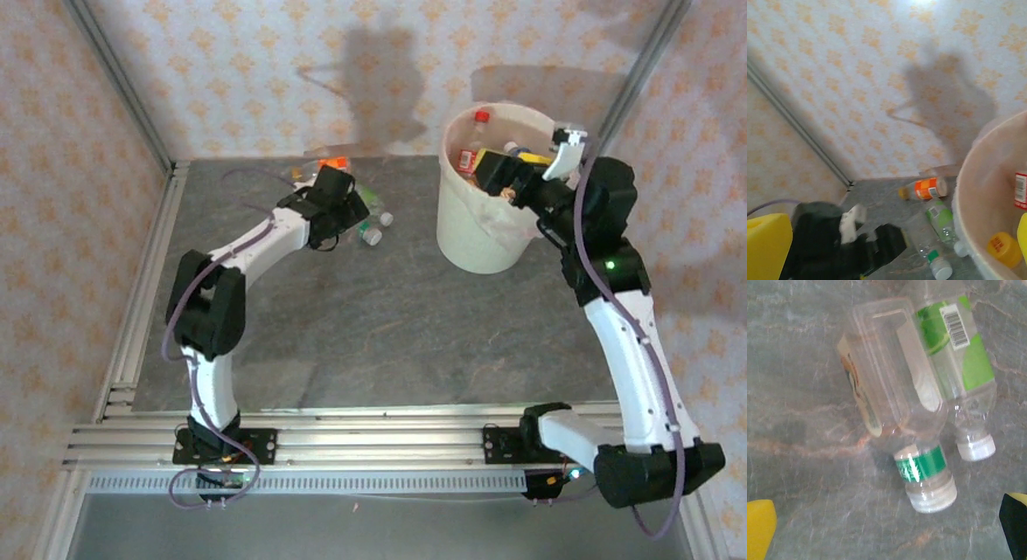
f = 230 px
Along the viewing direction, how far away is point column 817, row 161 (centimeters)? Round it. Write numbers in words.
ninety-seven centimetres
Tell me the distance from the viewpoint to point column 776, row 150. I need it in centimeters. Round it. Write numbers in words.
eighty-six centimetres
Camera-to-point column 882, row 136 range (centimeters)? Round it. Write numbers in words.
seventy-six centimetres
Distance of point column 904, row 47 from camera < 110 centimetres? Return a boolean.
true
